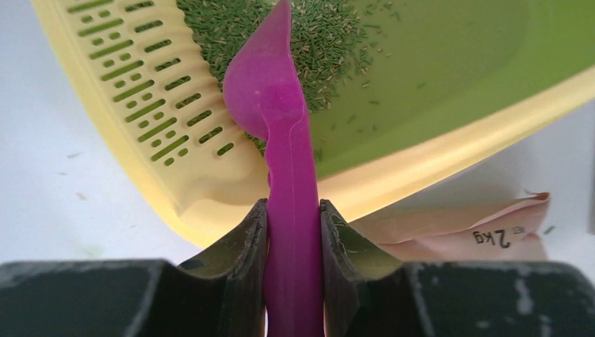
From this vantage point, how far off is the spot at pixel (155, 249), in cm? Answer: I'd say 26.8 cm.
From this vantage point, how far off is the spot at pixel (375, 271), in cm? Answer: I'd say 6.7 cm.
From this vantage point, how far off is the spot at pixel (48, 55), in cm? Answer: I'd say 24.5 cm.
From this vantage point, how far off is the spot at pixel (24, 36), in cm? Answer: I'd say 24.2 cm.
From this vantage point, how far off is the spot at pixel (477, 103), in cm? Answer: I'd say 26.8 cm.
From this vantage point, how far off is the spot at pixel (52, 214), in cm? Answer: I'd say 25.9 cm.
